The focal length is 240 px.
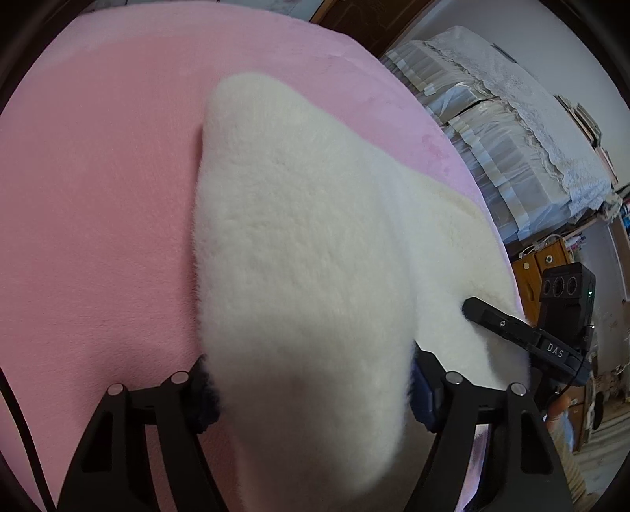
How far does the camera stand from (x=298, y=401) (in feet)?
0.238

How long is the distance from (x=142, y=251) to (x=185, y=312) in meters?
0.052

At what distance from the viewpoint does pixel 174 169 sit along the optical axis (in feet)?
0.538

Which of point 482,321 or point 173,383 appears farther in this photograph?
point 482,321

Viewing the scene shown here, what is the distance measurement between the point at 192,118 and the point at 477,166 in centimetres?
118.8

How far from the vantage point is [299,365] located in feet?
0.251

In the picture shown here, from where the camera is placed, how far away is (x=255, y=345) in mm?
80

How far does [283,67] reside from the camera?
0.328 meters

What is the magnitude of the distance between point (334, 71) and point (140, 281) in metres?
0.572

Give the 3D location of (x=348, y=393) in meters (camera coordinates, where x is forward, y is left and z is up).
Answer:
(0.073, -0.012, -0.042)

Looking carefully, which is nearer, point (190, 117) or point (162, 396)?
point (162, 396)

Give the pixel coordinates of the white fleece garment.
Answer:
[299,244]

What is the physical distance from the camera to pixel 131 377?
10.1 cm

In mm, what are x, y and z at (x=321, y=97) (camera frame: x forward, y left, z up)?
(324, -13, 273)

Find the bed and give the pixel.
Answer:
(99, 197)

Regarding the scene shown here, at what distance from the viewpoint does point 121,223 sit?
0.129m

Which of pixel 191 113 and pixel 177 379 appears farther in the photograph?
pixel 191 113

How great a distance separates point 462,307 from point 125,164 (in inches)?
12.47

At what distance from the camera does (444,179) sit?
409 millimetres
